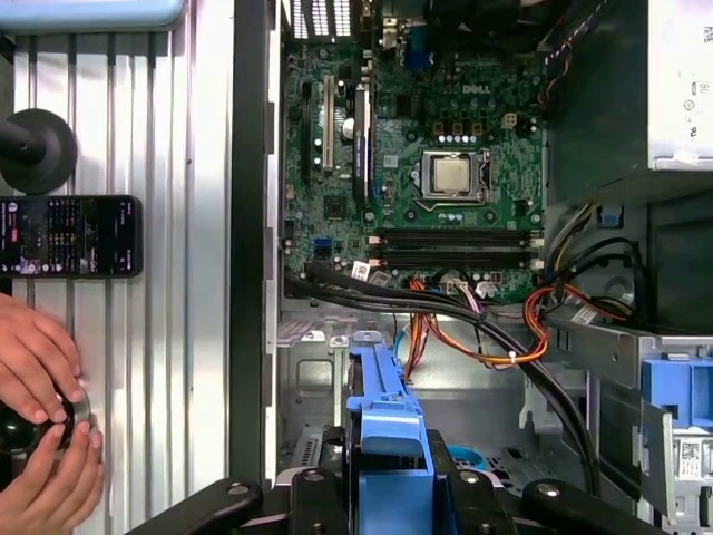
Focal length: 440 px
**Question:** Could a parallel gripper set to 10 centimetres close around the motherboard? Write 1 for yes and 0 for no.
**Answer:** 0

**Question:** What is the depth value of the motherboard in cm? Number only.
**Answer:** 41.7

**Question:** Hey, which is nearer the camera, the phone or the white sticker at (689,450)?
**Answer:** white sticker

